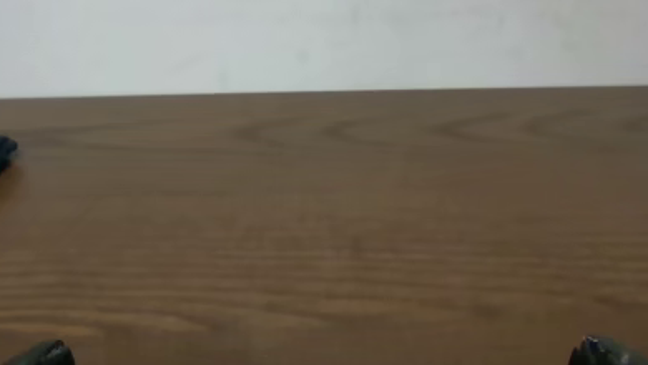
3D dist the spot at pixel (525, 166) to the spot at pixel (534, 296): 0.168m
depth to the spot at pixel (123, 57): 0.593m
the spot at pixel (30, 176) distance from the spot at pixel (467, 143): 0.398m
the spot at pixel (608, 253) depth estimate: 0.382m
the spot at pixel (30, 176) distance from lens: 0.467m
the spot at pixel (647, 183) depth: 0.462m
